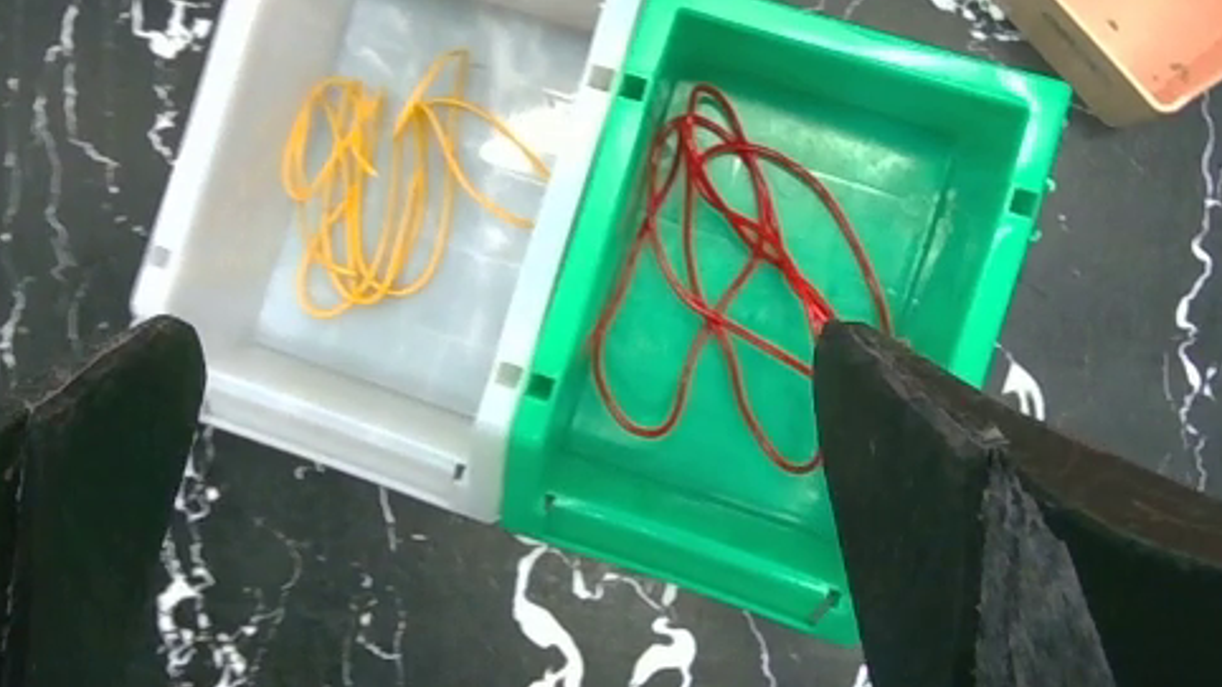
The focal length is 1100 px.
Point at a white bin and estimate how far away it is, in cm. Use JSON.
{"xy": [328, 386], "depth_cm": 38.2}
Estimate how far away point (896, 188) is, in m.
0.378
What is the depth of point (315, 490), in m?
0.402
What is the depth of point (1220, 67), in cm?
32.6
